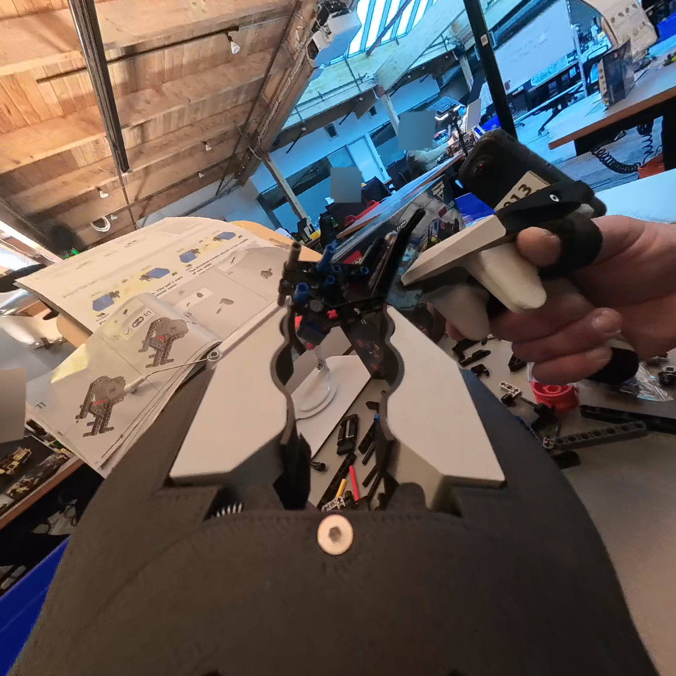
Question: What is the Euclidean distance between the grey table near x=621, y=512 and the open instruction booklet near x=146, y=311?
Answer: Approx. 0.458 meters

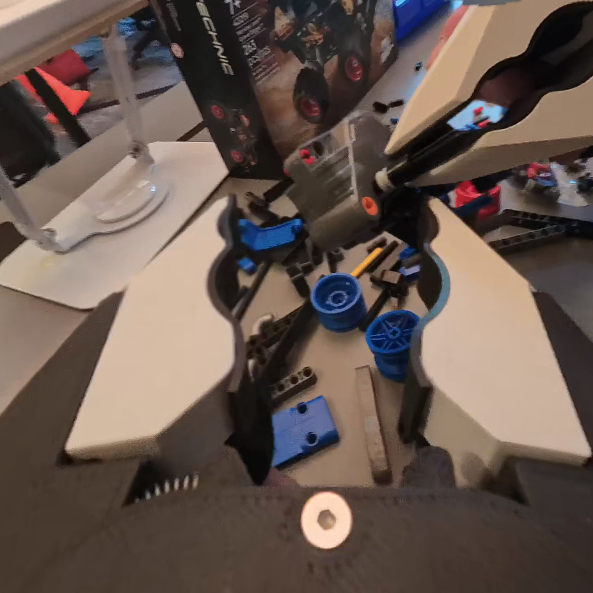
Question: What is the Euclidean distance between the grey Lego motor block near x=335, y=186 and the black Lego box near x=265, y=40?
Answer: Approx. 0.238 meters

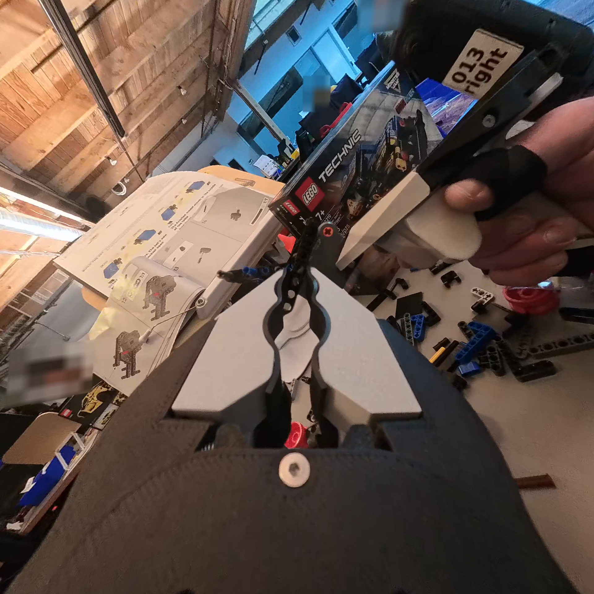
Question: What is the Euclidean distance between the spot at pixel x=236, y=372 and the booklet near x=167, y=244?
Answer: Approx. 0.392 meters

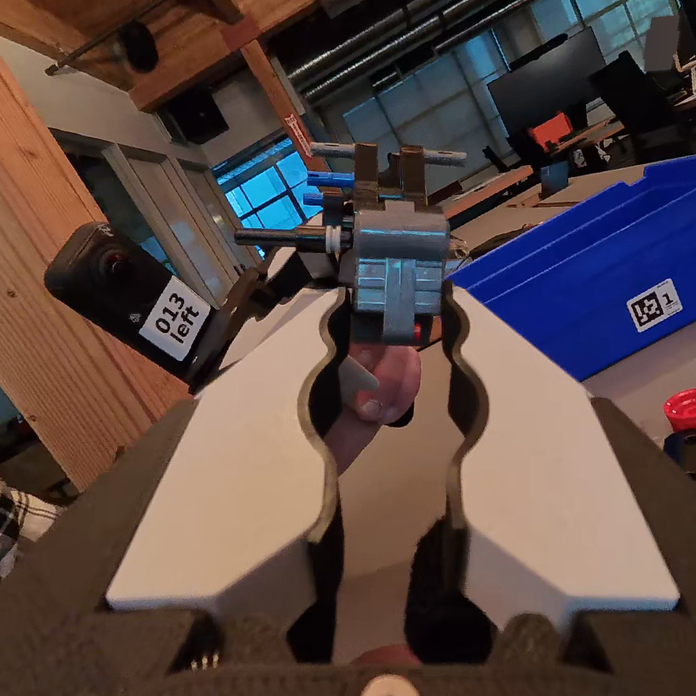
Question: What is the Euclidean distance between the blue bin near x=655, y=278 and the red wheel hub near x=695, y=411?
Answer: Approx. 0.146 meters

